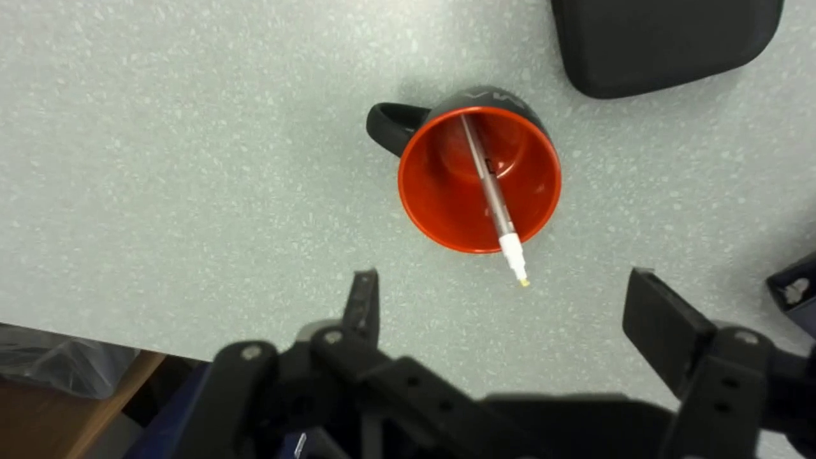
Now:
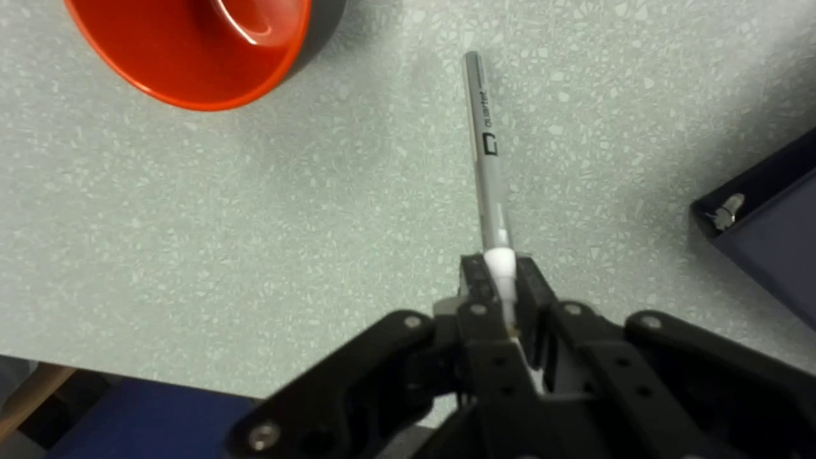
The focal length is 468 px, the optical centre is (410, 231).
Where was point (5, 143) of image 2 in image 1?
[253, 221]
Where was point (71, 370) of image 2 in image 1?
[164, 355]
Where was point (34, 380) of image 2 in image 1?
[138, 364]
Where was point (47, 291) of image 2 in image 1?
[261, 320]
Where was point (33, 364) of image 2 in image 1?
[136, 353]
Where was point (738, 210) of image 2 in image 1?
[804, 291]
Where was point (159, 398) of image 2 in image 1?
hidden
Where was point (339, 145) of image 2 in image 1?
hidden
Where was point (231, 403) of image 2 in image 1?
hidden
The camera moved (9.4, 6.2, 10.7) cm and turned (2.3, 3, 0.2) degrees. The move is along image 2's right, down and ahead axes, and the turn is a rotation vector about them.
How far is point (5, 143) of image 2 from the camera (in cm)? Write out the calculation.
Same point in image 1: (253, 221)
Lens distortion: small
With the camera's turn undone = (253, 221) rotated by (-2.3, -3, -0.2) degrees = (225, 240)
Parallax in x = 225 − 5 = 220 px
Pixels from centre = 225 − 410 = -185 px
Depth = (focal length × move right − pixels from centre × move ahead) ÷ parallax = (468 × 9.4 − (-185) × 10.7) ÷ 220 = (4399.2 − (-1979.5)) ÷ 220 = 6378.7 ÷ 220 = 29.0 cm
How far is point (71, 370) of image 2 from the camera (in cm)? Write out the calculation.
Same point in image 1: (164, 355)
Lens distortion: small
With the camera's turn undone = (164, 355) rotated by (-2.3, -3, -0.2) degrees = (129, 380)
Parallax in x = 129 − 71 = 58 px
Pixels from centre = 129 − 410 = -281 px
Depth = (focal length × move right − pixels from centre × move ahead) ÷ parallax = (468 × 9.4 − (-281) × 10.7) ÷ 58 = (4399.2 − (-3006.7)) ÷ 58 = 7405.9 ÷ 58 = 127.7 cm
